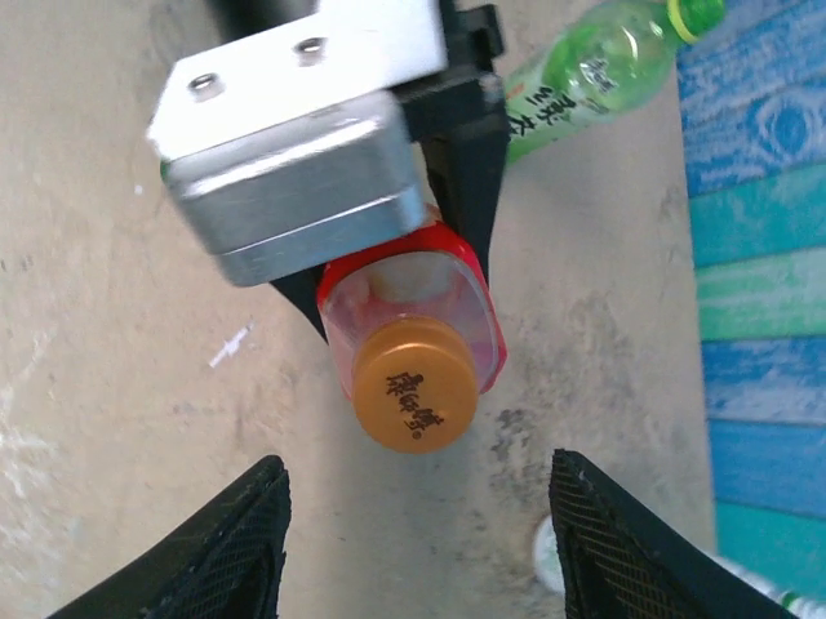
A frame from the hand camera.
Is the x-value of the green bottle near column 609, row 63 larger than that of the orange cap near column 414, row 374 in the image?
Yes.

Rotate this picture by 180°. Which side is the green bottle near column 609, row 63 on relative to the orange cap near column 414, row 374, right or left?
Left.

